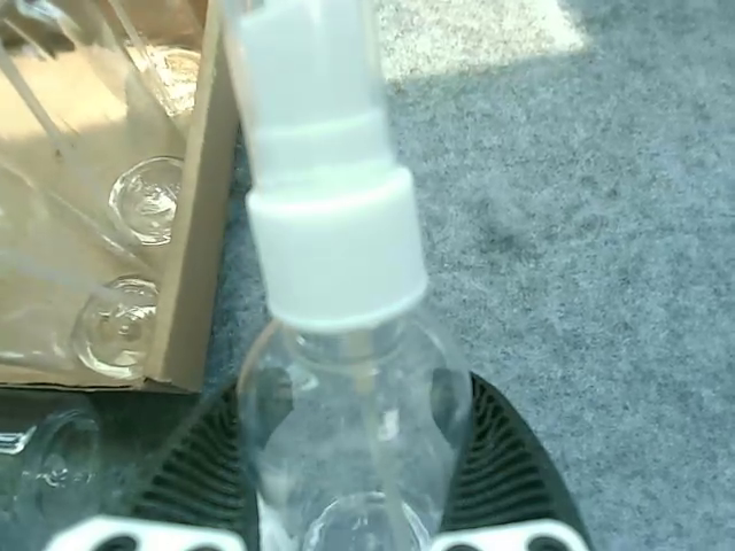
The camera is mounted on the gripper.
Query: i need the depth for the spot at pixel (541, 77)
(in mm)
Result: 220mm
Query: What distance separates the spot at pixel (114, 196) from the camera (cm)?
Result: 20.0cm
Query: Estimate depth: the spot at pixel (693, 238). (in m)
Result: 0.199m
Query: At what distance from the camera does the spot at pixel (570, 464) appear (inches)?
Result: 6.9in
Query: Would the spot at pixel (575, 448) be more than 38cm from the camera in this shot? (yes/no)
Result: No
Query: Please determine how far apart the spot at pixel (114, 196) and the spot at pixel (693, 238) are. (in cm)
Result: 22.2cm
